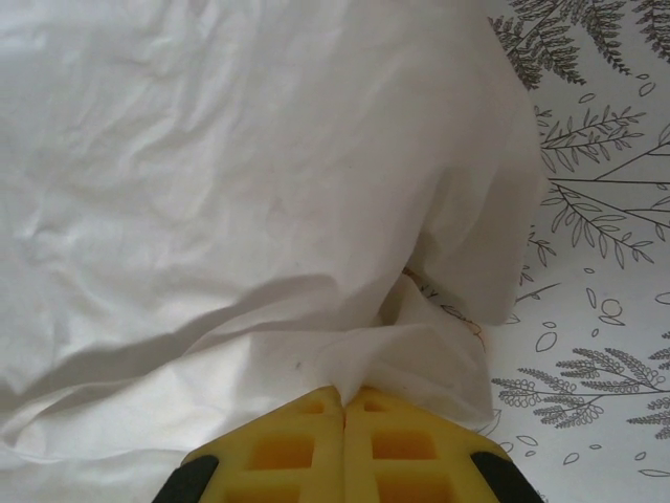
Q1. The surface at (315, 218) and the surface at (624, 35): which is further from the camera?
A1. It's the surface at (315, 218).

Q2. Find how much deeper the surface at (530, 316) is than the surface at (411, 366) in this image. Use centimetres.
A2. Something like 2.3 centimetres.

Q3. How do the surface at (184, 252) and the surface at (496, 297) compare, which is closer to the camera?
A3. It looks like the surface at (496, 297) is nearer.

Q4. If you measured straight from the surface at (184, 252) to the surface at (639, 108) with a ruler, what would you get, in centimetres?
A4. Around 19.8 centimetres, point to point.

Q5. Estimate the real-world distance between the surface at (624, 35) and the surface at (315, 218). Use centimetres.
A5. Roughly 12.8 centimetres.

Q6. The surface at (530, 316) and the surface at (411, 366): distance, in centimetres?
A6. Roughly 5.3 centimetres in a straight line.

